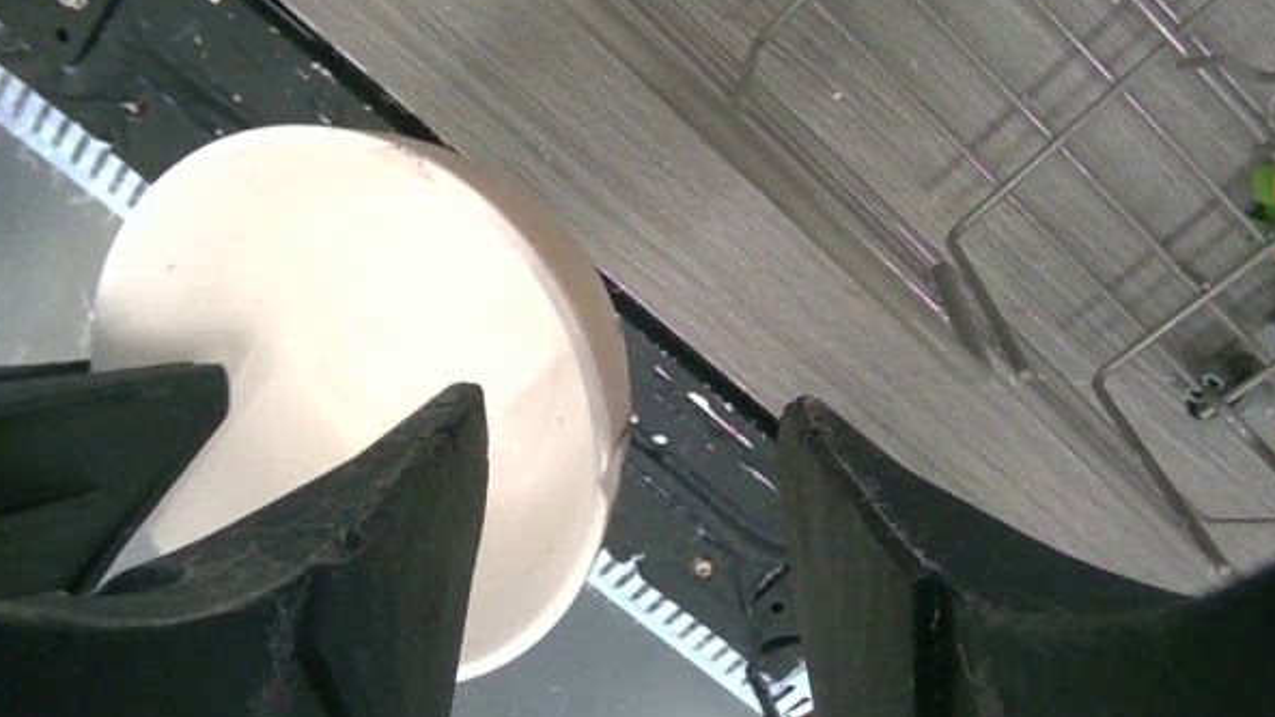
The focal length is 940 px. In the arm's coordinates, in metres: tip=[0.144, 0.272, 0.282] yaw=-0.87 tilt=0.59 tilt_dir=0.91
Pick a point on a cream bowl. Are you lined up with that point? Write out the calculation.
Cream bowl: at (371, 347)
Going straight down, the gripper lands at: (719, 153)
Error right in the picture: about -0.072 m
Error up in the picture: about -0.017 m
Picture right, in the arm's axes = (cos(yaw), sin(yaw)) = (cos(-0.87), sin(-0.87)) = (0.645, -0.764)
Picture up, in the arm's axes = (-sin(yaw), cos(yaw)) = (0.764, 0.645)
Move = error right * picture right + error up * picture up = -0.072 * (0.645, -0.764) + (-0.017) * (0.764, 0.645) = (-0.059, 0.044) m
New position = tip + move = (0.144, 0.272) + (-0.059, 0.044) = (0.085, 0.316) m
Length of the move = sqrt((-0.059)^2 + 0.044^2) = 0.074 m
Lined up (within 0.02 m)? 0.074 >= 0.02, so no
